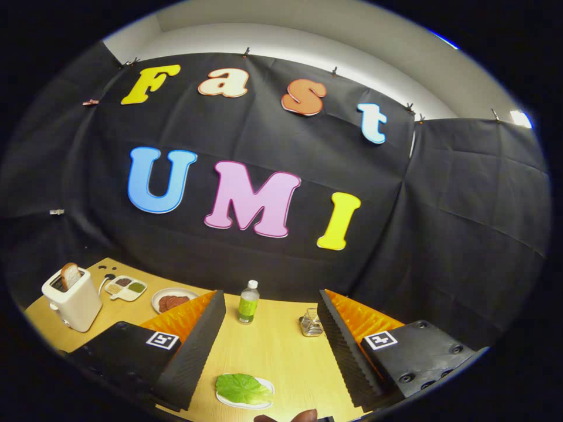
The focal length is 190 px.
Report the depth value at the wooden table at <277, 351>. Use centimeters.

45.6 cm

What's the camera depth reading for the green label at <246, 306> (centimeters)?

56.0 cm

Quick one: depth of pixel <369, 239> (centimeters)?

90.5 cm

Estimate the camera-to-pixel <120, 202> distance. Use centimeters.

68.1 cm

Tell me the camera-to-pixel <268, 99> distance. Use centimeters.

74.5 cm

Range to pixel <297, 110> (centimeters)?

77.6 cm

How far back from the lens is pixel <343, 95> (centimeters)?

79.9 cm

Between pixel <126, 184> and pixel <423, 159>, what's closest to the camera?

Pixel <126, 184>

